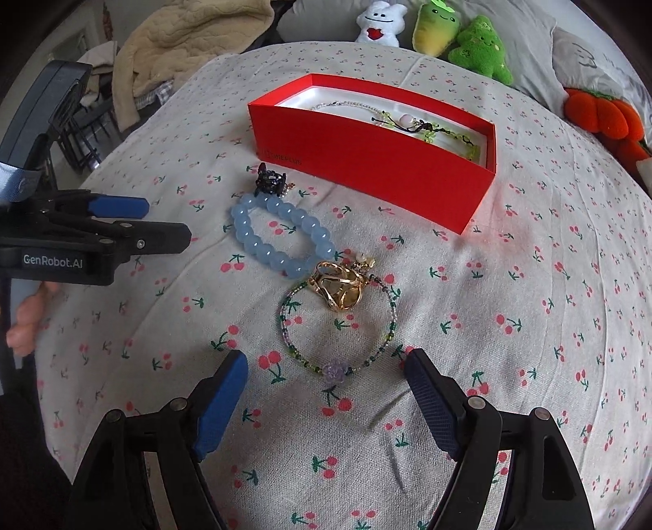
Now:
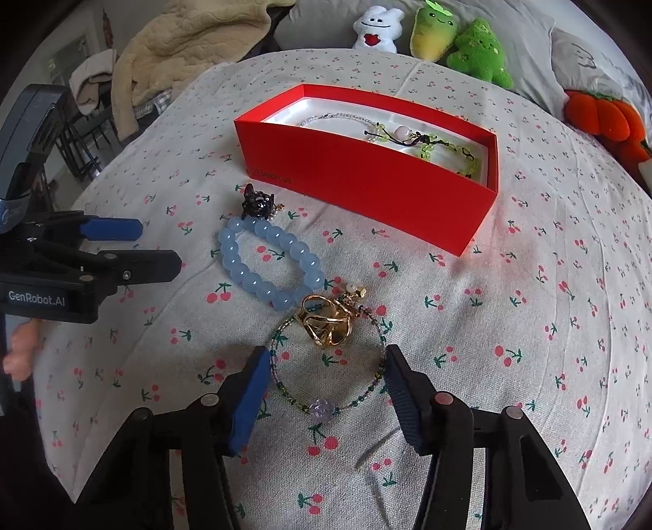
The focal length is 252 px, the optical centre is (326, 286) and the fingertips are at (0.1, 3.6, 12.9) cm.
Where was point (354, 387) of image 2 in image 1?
[366, 349]
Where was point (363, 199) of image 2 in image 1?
[370, 180]
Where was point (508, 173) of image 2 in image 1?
[506, 162]
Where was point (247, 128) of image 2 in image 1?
[261, 111]
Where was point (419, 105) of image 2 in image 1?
[423, 96]
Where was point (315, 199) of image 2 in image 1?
[323, 179]
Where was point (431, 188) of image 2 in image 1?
[434, 169]
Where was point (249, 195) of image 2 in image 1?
[262, 173]
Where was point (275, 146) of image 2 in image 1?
[287, 128]
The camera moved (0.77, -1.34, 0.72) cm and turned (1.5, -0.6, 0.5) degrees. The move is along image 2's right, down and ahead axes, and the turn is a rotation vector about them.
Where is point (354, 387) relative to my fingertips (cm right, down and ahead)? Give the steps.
Match in image 1: (366, 349)
Lens distortion: too large to triangulate
Depth ~ 10.9 cm
Right of the camera ~ 1.3 cm
Down from the camera ~ 4.6 cm
From the fingertips = (right, down, depth) - fingertips = (1.3, 4.6, 10.9) - (0.1, 3.6, 12.9) = (1.2, 1.0, -2.0) cm
Would the fingertips close on that exact spot? yes
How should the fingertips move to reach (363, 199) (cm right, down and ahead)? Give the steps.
Match in image 1: (370, 180)
Lens distortion: too large to triangulate
Depth ~ 15.2 cm
Right of the camera ~ 2.3 cm
Down from the camera ~ -5.5 cm
From the fingertips = (right, down, depth) - fingertips = (2.3, -5.5, 15.2) - (0.1, 3.6, 12.9) = (2.2, -9.1, 2.3) cm
Would the fingertips close on that exact spot? no
